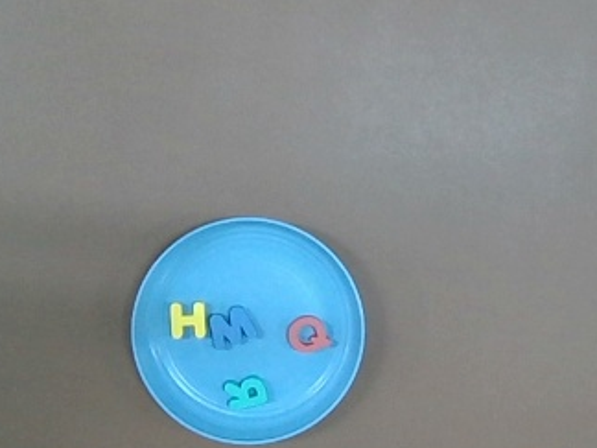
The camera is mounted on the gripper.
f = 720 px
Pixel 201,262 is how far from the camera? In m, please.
Approx. 0.630 m
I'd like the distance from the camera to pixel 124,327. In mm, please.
Approx. 646 mm
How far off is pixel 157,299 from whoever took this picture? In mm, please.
Approx. 631 mm
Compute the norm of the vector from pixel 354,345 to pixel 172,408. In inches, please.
Approx. 6.5 in
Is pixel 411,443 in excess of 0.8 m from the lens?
No
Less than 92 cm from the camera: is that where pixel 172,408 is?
Yes
